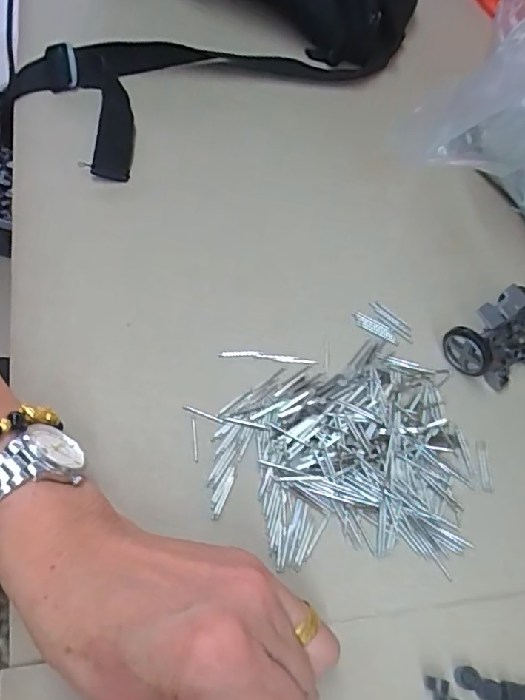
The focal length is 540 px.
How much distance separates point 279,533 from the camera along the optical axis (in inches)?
9.73

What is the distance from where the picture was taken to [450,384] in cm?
29.1

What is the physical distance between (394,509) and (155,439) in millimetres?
121

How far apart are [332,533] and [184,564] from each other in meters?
0.085

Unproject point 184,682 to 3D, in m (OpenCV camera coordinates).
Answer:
(-0.024, 0.104, 0.160)

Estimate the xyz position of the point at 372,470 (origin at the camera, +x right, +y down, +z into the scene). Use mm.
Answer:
(53, 58, 260)

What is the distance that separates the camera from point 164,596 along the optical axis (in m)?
0.177

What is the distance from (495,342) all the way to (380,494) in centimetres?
9.9

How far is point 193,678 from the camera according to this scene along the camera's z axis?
0.521 ft

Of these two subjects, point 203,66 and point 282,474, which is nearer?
point 282,474

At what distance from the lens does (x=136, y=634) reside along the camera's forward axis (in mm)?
168

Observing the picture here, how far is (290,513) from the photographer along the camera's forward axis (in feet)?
0.828

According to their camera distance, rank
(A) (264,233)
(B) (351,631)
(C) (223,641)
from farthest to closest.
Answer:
1. (A) (264,233)
2. (B) (351,631)
3. (C) (223,641)

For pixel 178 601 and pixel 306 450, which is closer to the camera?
pixel 178 601

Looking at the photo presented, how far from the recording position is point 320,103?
1.325ft

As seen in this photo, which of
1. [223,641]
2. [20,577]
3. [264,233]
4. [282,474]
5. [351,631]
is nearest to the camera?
[223,641]

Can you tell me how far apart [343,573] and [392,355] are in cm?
11.8

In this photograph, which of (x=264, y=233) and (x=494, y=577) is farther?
(x=264, y=233)

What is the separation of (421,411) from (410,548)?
6.9 cm

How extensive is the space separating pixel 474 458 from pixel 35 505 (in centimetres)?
20.4

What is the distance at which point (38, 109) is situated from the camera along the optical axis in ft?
1.247

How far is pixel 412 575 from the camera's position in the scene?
244 millimetres

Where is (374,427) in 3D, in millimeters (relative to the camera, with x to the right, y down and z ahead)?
(55, 39, 272)
